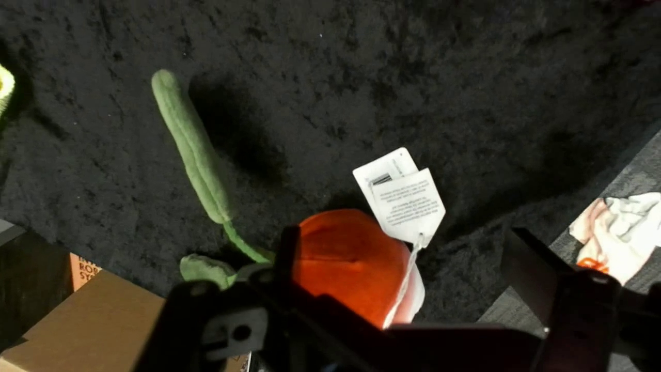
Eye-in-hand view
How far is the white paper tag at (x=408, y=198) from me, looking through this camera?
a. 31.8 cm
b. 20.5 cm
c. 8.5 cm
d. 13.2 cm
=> b.
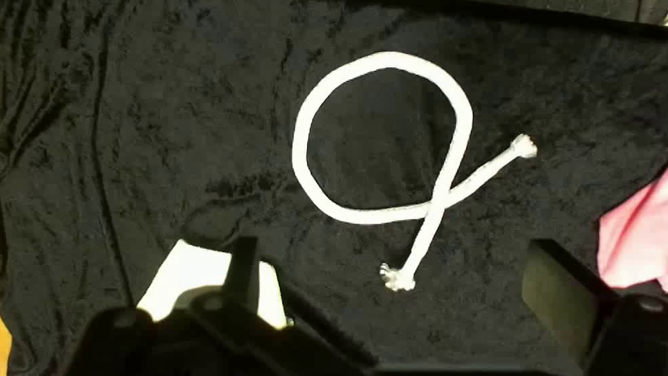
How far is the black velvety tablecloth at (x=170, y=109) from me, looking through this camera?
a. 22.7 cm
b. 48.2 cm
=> b.
